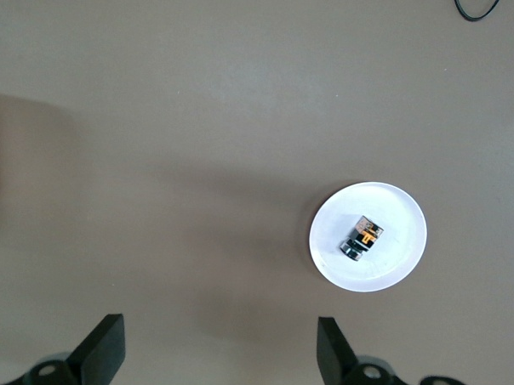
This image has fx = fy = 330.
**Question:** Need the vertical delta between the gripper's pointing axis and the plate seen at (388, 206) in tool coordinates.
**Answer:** 16 mm up

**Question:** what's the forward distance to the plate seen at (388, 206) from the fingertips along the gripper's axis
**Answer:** 366 mm

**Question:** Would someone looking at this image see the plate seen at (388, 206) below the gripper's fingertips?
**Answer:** no

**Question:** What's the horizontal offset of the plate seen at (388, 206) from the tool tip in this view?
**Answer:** 244 mm right

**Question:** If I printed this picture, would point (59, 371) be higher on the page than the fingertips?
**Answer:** no

